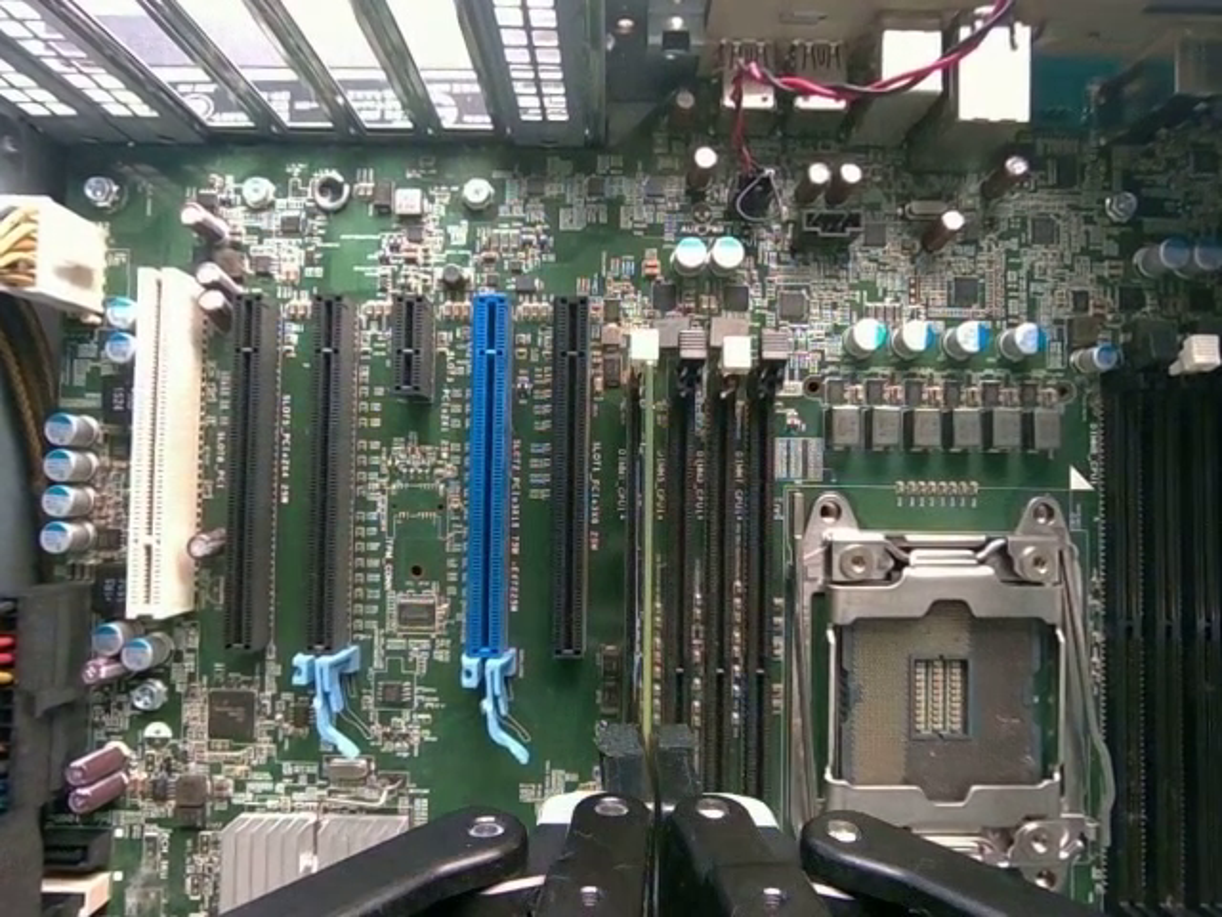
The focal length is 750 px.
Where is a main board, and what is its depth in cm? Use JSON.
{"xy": [527, 449], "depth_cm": 19.7}
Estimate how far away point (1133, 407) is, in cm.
19.5
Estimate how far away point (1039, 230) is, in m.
0.199
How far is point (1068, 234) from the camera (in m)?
0.200
